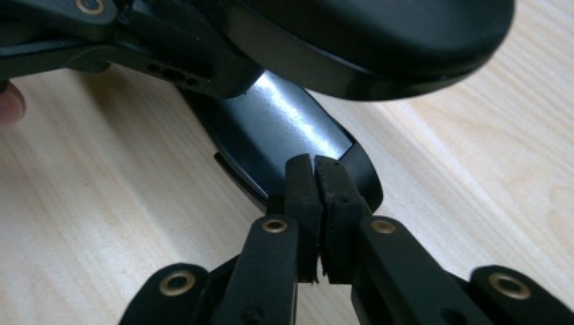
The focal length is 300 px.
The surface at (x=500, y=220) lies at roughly 13.0 cm from the camera.
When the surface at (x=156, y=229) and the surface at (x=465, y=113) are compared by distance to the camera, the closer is the surface at (x=156, y=229).
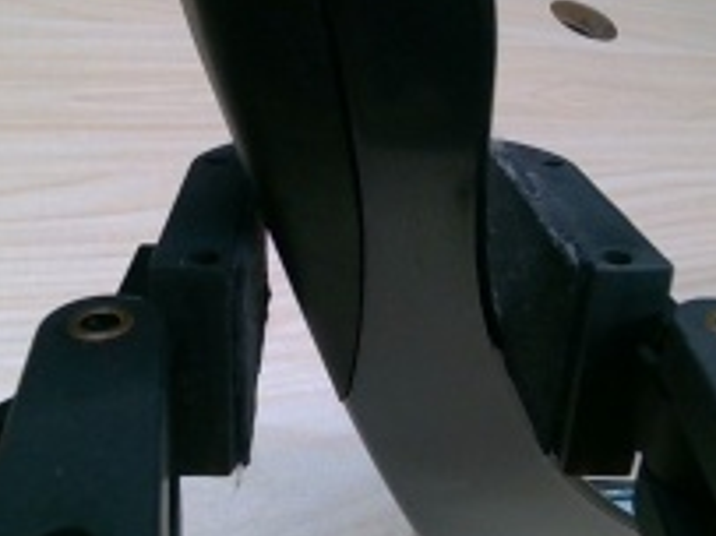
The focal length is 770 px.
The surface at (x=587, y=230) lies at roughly 8.6 cm from the camera.
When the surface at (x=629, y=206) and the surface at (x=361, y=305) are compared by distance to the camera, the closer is the surface at (x=361, y=305).
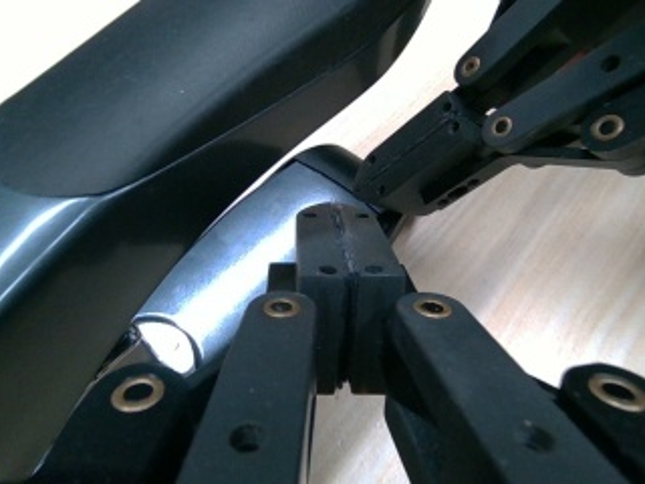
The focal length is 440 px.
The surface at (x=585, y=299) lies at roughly 15.4 cm from the camera.
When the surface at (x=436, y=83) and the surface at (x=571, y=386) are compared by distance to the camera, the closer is the surface at (x=571, y=386).
